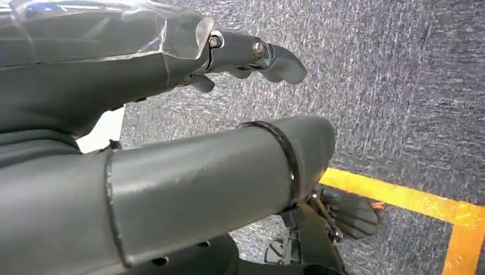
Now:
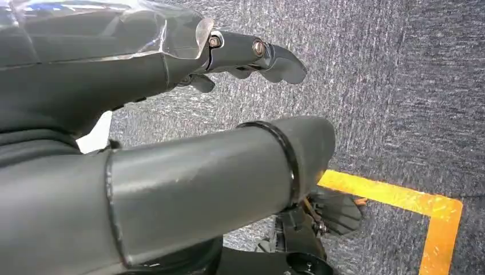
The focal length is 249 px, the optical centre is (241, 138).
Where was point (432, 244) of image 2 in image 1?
[454, 252]
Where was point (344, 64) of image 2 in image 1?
[362, 61]
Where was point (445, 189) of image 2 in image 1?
[471, 195]
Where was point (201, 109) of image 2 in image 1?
[213, 106]
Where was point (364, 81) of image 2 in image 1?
[384, 79]
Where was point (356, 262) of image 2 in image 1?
[371, 267]
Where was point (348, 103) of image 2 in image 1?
[366, 103]
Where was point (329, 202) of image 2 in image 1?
[344, 205]
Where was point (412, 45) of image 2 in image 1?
[437, 41]
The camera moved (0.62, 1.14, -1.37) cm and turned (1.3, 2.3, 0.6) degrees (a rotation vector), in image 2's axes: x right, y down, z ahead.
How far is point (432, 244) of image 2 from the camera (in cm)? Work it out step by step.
Match in image 1: (454, 252)
Lens distortion: small
Corrected for the turn = (454, 252) rotated by (-1.3, -2.3, -0.6) degrees = (440, 253)
Parallax in y = 253 - 244 = 9 px, too small to triangulate
Depth: about 48.1 cm
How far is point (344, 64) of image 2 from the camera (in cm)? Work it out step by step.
Match in image 1: (362, 61)
Lens distortion: small
Corrected for the turn = (362, 61) rotated by (-1.3, -2.3, -0.6) degrees = (348, 67)
Parallax in x = 348 - 344 = 4 px, too small to triangulate
Depth: about 59.0 cm
